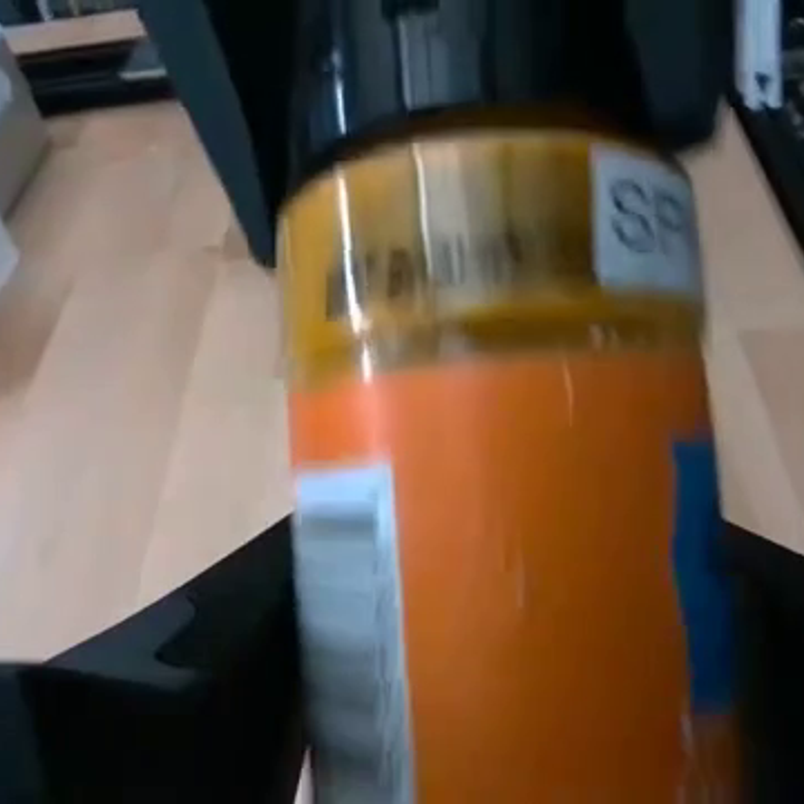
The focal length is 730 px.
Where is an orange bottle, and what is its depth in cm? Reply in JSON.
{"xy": [505, 479], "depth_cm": 6.1}
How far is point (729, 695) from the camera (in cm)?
6.9
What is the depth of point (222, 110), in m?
0.09
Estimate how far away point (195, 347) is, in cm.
40.8
